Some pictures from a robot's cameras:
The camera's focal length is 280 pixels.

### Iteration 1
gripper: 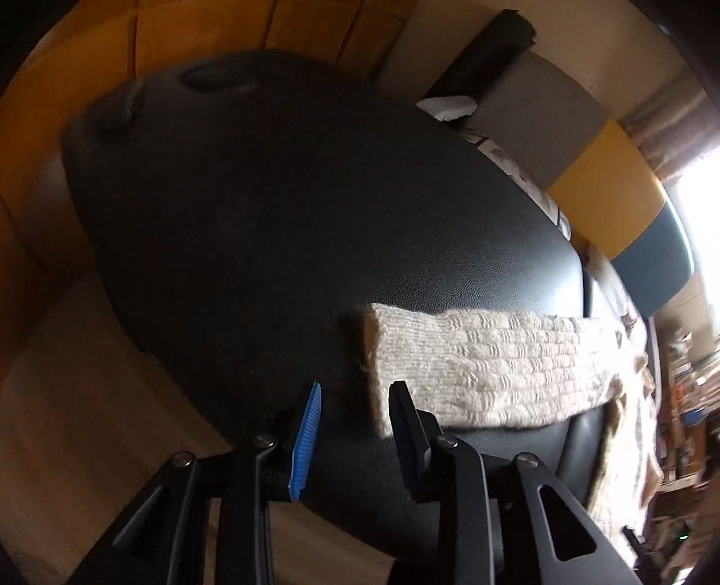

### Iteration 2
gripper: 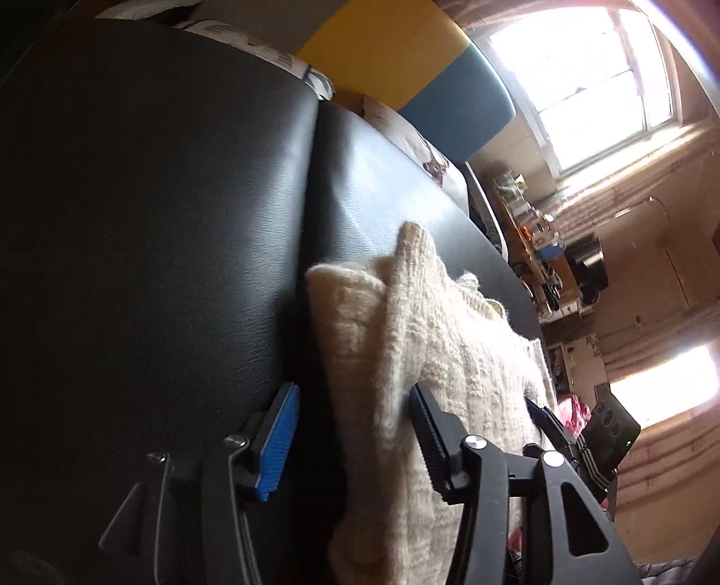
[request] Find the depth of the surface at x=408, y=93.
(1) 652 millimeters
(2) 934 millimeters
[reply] (1) 652 millimeters
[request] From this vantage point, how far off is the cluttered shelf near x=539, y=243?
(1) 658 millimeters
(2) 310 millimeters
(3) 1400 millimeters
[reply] (3) 1400 millimeters
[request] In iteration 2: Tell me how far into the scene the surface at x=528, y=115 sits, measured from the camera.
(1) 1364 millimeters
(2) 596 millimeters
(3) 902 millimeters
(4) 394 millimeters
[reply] (3) 902 millimeters
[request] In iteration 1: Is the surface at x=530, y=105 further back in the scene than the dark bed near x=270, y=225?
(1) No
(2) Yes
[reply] (2) Yes
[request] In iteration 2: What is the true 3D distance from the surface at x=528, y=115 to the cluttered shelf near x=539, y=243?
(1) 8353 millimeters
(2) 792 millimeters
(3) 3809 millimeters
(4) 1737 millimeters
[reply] (2) 792 millimeters
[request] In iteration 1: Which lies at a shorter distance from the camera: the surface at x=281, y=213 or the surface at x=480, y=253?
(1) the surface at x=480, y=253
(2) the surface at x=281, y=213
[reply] (2) the surface at x=281, y=213
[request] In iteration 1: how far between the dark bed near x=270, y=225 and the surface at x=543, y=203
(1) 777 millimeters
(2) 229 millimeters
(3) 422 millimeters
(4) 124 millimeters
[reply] (1) 777 millimeters
